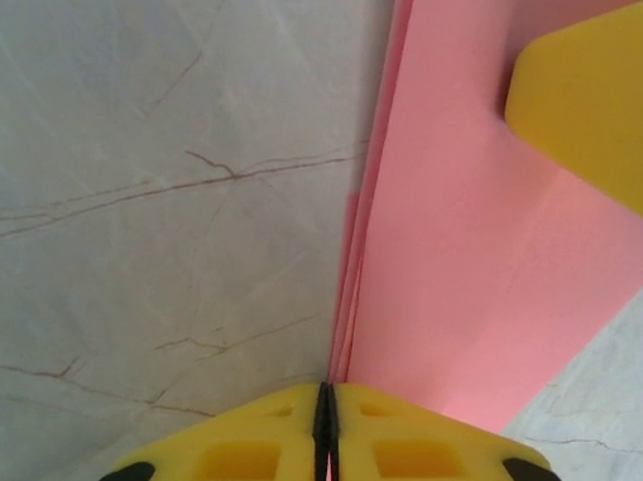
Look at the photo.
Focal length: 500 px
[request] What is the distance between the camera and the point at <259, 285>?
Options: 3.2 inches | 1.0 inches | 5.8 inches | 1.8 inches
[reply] 3.2 inches
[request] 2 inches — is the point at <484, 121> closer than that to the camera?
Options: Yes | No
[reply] No
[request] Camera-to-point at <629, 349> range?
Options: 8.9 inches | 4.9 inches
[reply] 4.9 inches
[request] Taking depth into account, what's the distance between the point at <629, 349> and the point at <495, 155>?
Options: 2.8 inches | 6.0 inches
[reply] 2.8 inches
